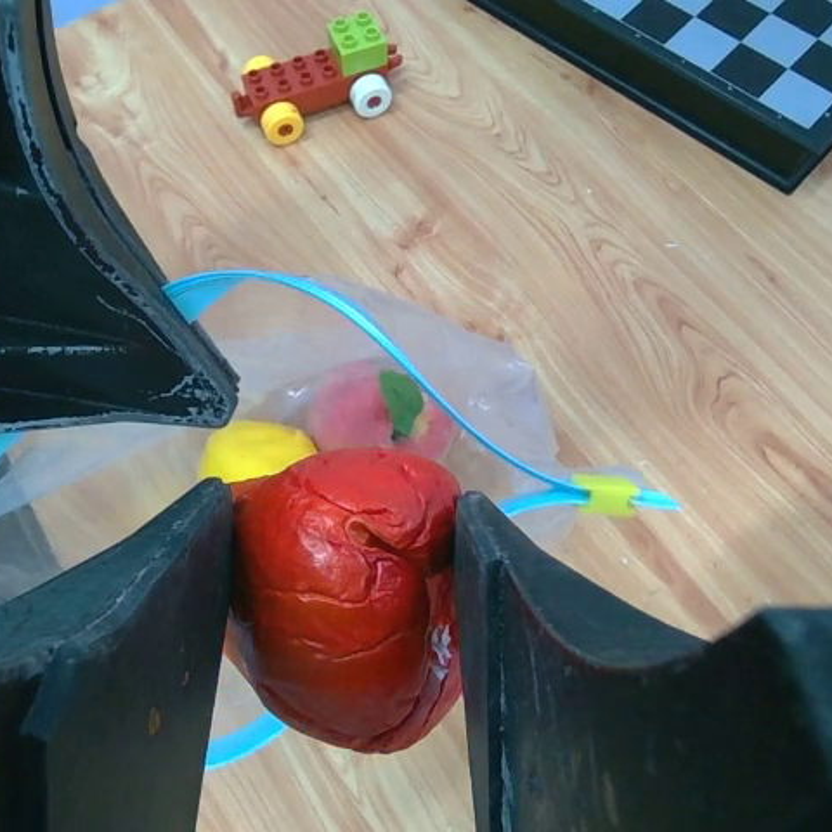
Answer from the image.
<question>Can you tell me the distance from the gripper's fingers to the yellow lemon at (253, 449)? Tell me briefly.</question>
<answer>Looks like 233 millimeters.</answer>
